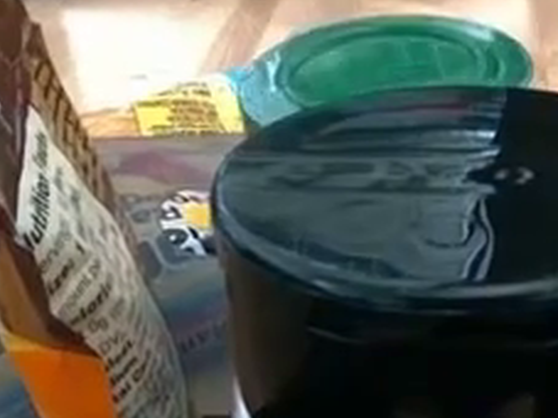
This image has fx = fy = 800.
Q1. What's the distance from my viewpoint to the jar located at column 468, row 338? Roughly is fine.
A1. around 56 mm

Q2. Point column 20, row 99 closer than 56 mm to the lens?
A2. nope

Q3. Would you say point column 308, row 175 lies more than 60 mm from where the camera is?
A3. yep

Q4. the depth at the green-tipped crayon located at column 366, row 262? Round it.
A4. no green-tipped crayon in this image

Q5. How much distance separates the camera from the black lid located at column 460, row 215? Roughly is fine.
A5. around 65 mm

